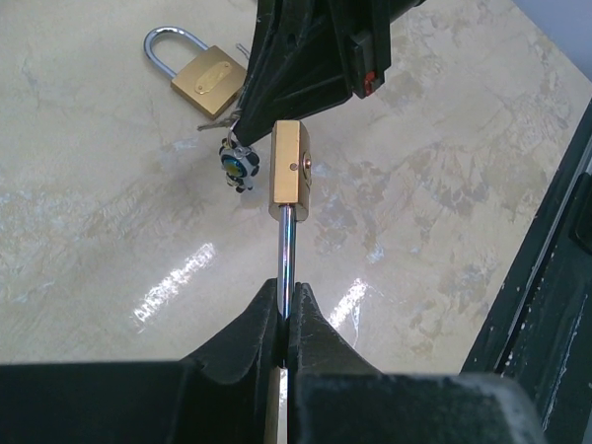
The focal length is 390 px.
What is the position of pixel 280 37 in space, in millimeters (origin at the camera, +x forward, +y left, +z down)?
(208, 8, -99)

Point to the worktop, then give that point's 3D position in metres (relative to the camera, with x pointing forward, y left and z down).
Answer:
(106, 243), at (0.307, 0.150, 0.017)

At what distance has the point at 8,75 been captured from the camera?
0.326 meters

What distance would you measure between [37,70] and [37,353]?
0.770 ft

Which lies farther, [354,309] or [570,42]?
[570,42]

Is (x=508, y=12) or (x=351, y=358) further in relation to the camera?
(x=508, y=12)

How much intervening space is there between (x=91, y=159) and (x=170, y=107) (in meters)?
0.086

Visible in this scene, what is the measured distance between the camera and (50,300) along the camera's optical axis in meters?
0.282

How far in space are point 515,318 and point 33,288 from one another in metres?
0.463

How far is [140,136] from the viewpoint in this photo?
0.346 meters

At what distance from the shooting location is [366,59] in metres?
0.220

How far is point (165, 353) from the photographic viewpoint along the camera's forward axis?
0.294m

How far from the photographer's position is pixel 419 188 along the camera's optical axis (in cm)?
43.3

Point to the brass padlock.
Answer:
(287, 174)

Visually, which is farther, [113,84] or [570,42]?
[570,42]

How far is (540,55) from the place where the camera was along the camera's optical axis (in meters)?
0.614

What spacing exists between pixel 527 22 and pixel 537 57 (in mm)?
76

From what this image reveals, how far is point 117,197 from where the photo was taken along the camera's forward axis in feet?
1.056

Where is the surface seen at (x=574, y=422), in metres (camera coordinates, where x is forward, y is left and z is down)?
(0.388, -0.293, 0.211)
